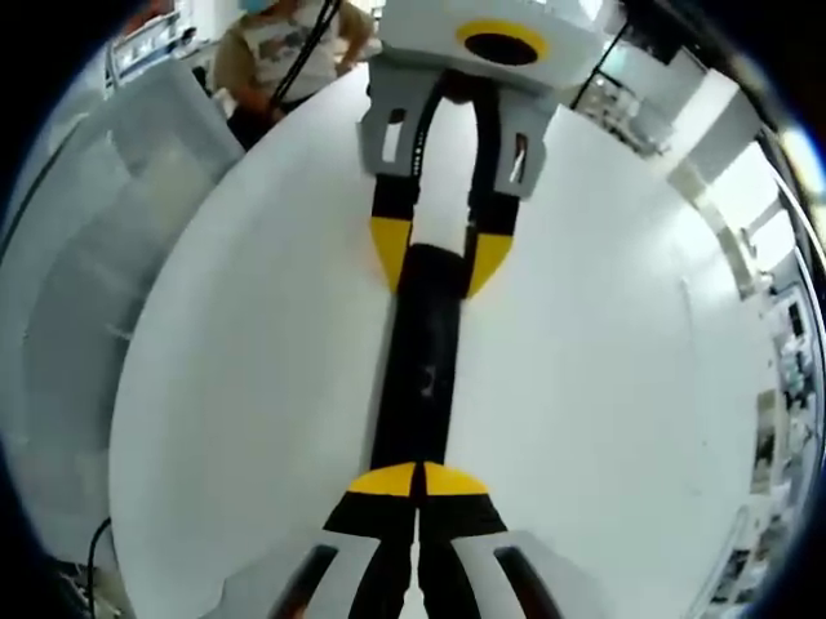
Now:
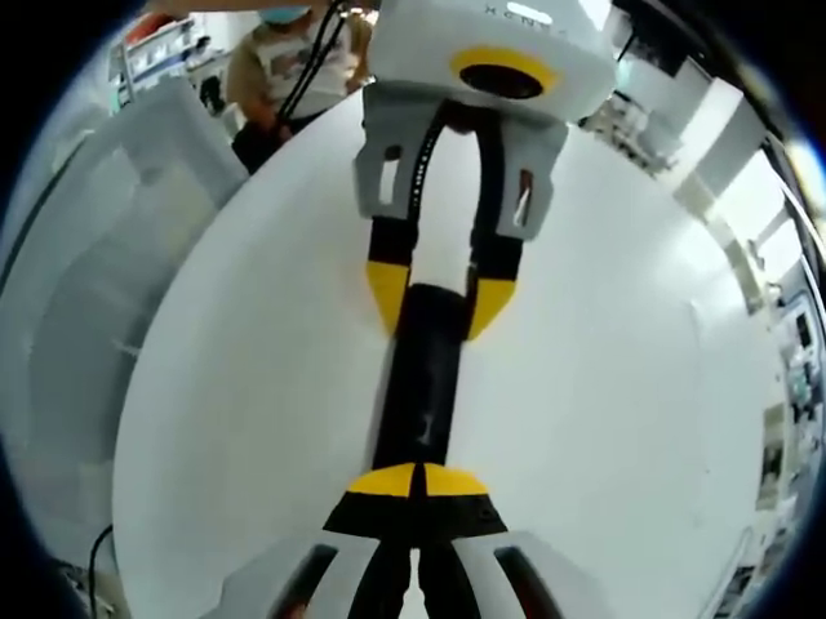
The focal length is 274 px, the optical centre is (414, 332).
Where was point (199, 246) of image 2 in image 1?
[196, 220]
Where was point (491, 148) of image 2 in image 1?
[487, 114]
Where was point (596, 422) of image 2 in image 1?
[595, 384]
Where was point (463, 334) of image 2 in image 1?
[463, 293]
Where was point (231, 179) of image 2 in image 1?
[227, 156]
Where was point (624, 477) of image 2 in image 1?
[624, 442]
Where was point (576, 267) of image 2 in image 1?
[569, 236]
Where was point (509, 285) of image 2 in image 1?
[506, 240]
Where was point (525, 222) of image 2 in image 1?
[521, 180]
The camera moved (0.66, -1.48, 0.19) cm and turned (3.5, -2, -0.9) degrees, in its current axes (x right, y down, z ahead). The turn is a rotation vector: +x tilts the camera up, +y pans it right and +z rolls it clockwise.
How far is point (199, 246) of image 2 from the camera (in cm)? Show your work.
Same point in image 1: (196, 220)
Lens distortion: too large to triangulate
Depth by eye ≈ 17.5 cm
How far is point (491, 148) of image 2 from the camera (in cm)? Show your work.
Same point in image 1: (487, 114)
Lens distortion: too large to triangulate
Depth by eye ≈ 10.1 cm
